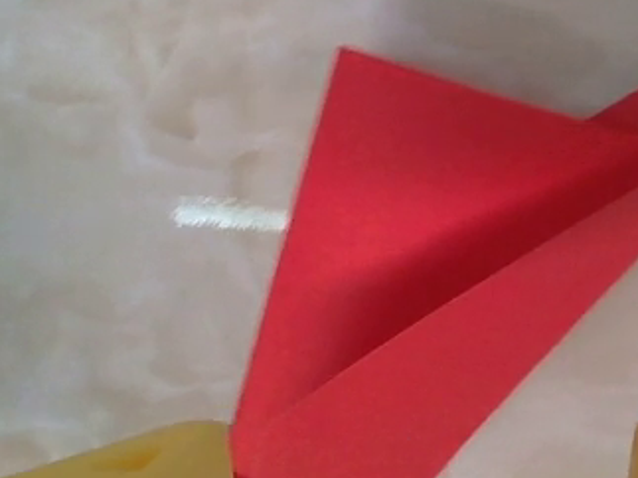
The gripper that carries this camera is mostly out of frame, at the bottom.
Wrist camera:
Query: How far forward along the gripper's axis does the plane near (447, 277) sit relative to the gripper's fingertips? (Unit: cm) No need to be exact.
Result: 7 centimetres from the fingertips.
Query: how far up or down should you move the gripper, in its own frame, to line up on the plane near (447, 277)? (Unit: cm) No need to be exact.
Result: Go 2 centimetres down.
